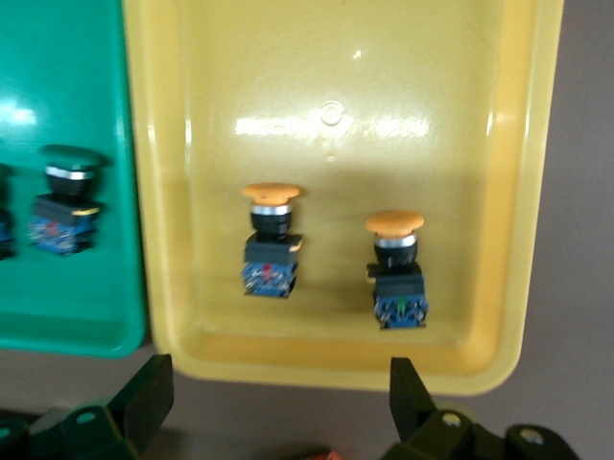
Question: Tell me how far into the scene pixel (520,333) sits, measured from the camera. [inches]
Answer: 9.9

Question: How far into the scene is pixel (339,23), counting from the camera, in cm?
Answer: 24.8

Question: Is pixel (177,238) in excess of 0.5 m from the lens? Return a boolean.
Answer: False

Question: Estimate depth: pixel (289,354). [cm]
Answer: 28.8

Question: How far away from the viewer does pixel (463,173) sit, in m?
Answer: 0.258

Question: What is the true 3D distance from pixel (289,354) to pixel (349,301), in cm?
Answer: 6.2

